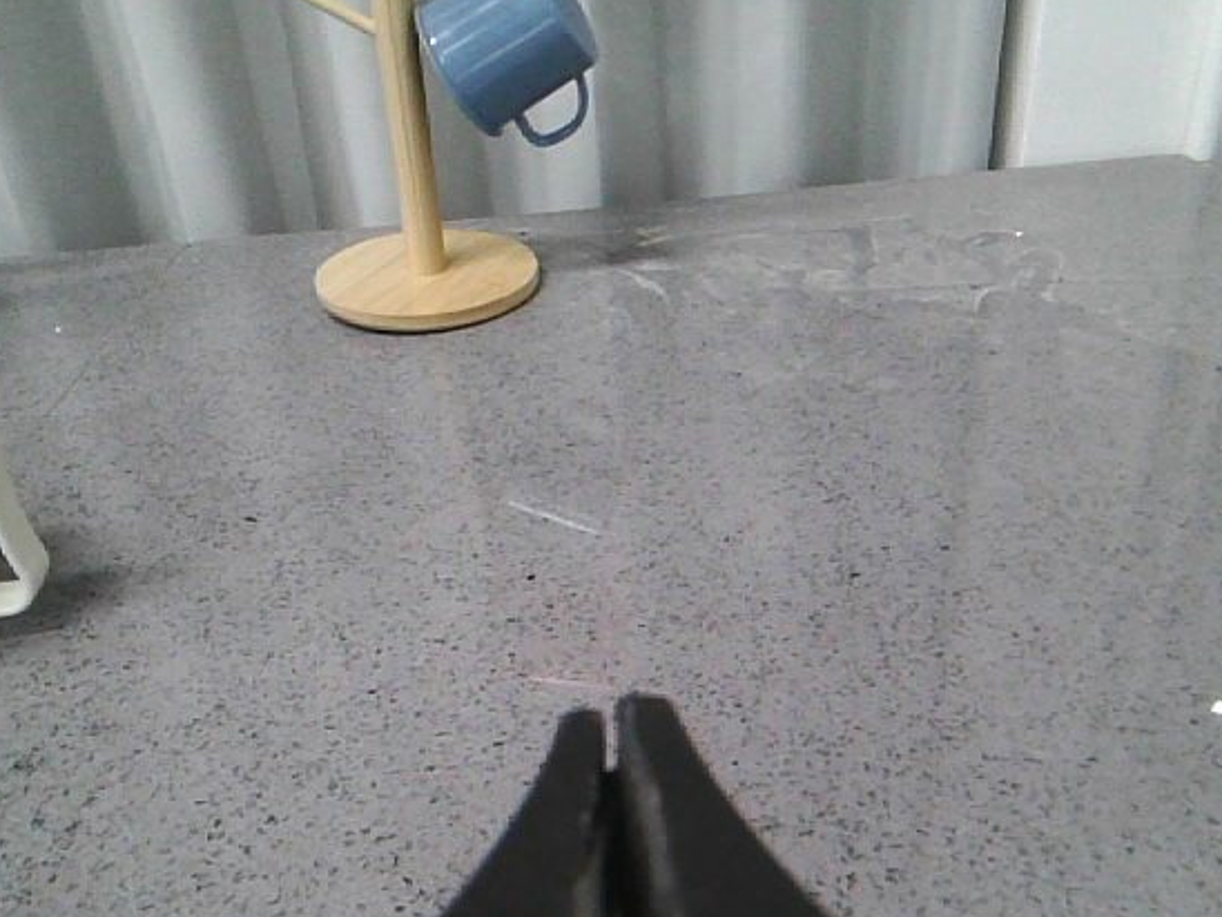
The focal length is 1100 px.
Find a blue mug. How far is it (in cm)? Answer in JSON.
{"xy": [507, 41], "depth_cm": 52.3}
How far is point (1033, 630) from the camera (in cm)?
35.1
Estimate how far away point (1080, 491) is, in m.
0.42
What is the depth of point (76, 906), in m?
0.28
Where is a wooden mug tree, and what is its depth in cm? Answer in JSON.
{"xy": [422, 280], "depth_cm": 61.3}
